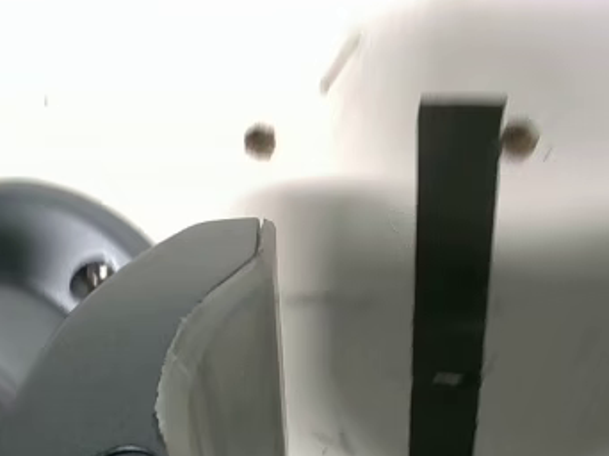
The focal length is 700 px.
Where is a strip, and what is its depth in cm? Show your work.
Pixel: (456, 291)
Edge pixels: (413, 300), (487, 306)
Apparent size = sqrt((487 - 413)**2 + (306 - 300)**2) = 74 px
True size ~ 2.0 cm
Depth = focal length * true size / apparent size = 700 * 2.0 / 74 = 18.9 cm
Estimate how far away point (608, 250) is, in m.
0.176
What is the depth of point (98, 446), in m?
0.074
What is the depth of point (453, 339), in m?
0.198
